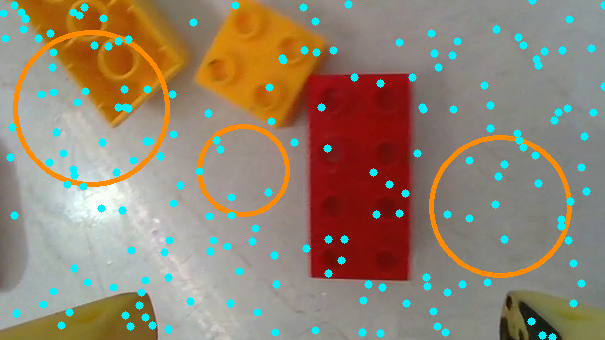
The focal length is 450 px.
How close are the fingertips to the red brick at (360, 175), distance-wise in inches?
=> 2.0 in
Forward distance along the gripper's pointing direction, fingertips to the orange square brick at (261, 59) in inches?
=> 2.8 in
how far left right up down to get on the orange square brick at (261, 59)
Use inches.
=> Left 0.8 in; up 1.4 in
